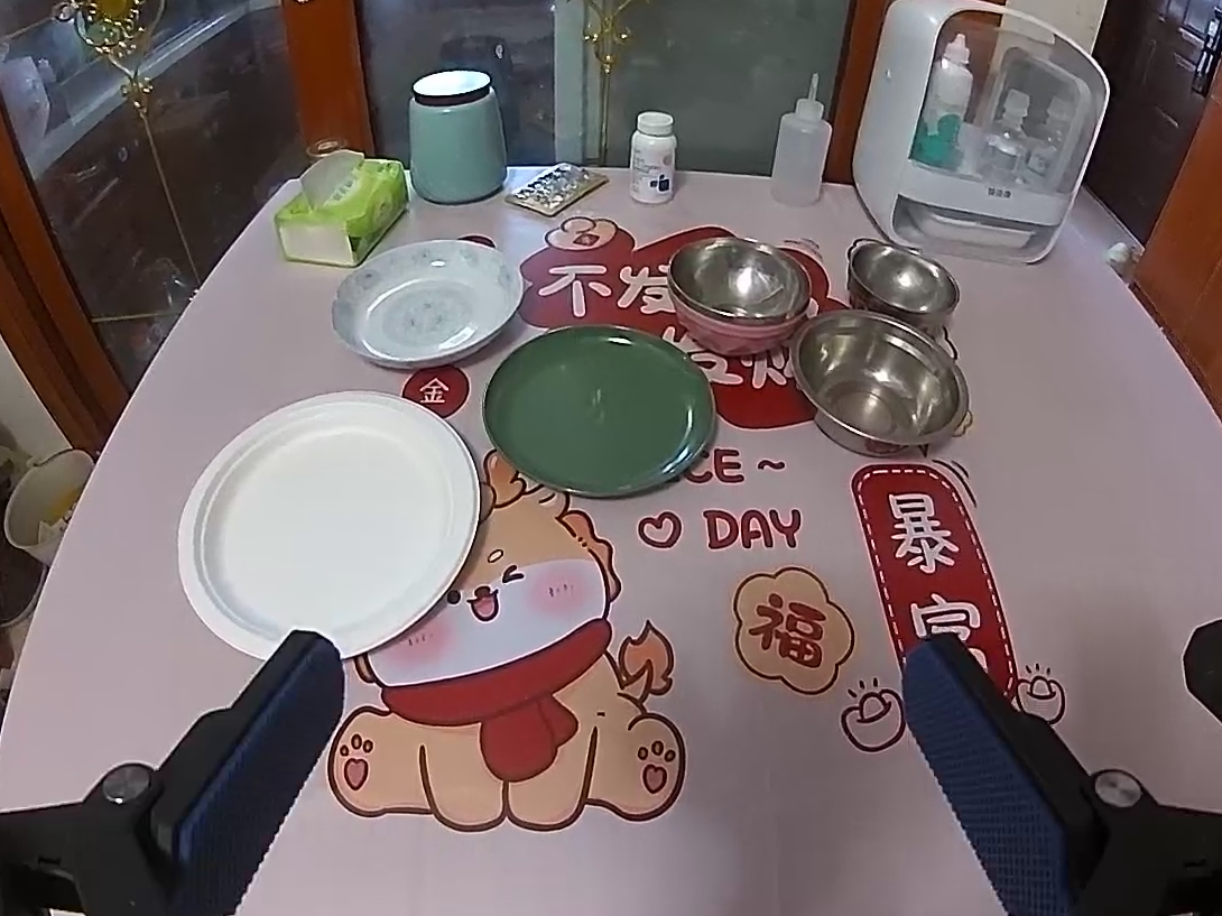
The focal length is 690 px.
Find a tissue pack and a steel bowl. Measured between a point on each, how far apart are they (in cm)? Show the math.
Tissue pack: at (343, 209), depth ≈ 63.9 cm
Steel bowl: at (733, 276), depth ≈ 58.8 cm
Gap across the image ≈ 39.3 cm
Depth gap = 63.9 − 58.8 = 5.1 cm
Straight-line distance = √(gap across the image² + depth gap²) = √(39.3² + 5.1²) = 39.6 cm
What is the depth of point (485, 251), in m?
0.632
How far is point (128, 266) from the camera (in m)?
0.960
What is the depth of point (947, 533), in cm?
47.4
